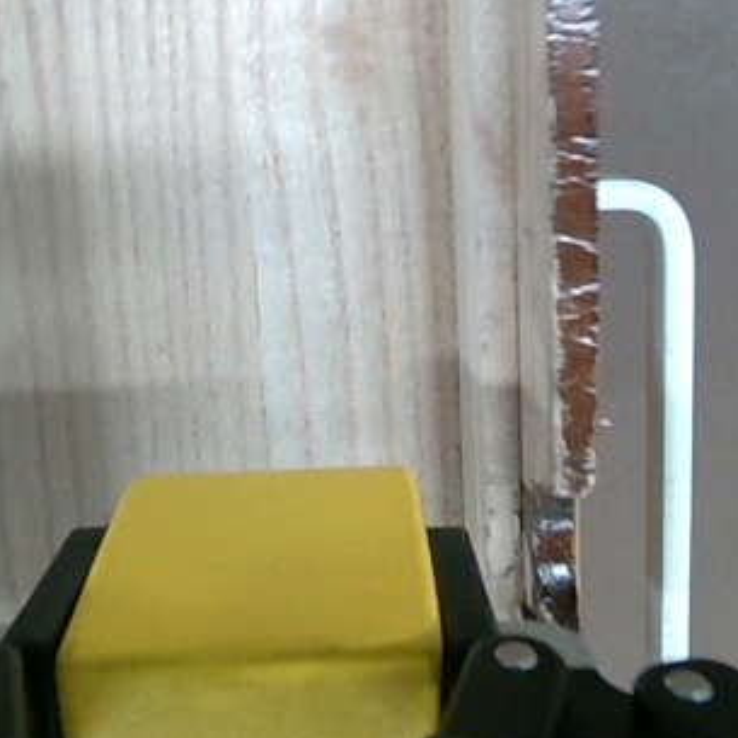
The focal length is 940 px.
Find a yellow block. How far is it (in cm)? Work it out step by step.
Position in the image: (252, 652)
Edges: (66, 638), (439, 638)
Size in pixels = 439 − 66 = 373 px
True size ≈ 4.8 cm
Depth = focal length × true size / size in pixels = 940 × 4.8 / 373 = 12.1 cm
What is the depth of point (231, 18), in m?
0.24
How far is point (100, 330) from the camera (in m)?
0.26
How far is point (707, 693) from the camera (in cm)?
10.4
